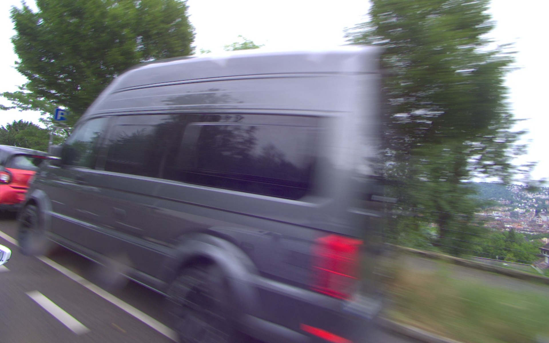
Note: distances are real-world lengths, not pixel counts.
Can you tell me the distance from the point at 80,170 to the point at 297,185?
10.6 feet

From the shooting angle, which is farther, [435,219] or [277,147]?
[435,219]

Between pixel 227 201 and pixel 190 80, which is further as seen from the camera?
pixel 190 80

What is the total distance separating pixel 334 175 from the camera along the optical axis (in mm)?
2093

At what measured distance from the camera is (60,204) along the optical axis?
12.8 ft

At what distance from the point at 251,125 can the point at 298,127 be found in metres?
0.49

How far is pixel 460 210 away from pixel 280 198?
360 inches

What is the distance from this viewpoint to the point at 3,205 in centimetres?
585

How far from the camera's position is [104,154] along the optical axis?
3.63m

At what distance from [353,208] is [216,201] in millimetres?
1187

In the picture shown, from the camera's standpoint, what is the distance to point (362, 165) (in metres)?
2.12

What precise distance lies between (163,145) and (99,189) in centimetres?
127

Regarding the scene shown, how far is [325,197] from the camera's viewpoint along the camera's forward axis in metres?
2.07

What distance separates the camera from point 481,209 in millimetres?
8984

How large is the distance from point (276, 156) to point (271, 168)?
4.0 inches

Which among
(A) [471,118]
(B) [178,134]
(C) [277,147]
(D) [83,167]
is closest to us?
(C) [277,147]

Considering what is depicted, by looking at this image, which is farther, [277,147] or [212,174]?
[212,174]

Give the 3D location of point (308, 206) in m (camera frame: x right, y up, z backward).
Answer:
(0.25, -0.19, -2.12)

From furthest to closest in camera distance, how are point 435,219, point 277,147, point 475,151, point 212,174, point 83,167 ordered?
point 435,219
point 475,151
point 83,167
point 212,174
point 277,147

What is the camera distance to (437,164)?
9.37m

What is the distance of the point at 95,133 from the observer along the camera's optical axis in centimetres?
388

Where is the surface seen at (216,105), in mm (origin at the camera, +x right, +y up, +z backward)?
(-582, 690, -2763)

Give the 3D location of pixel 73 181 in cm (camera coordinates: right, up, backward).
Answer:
(-272, -3, -380)
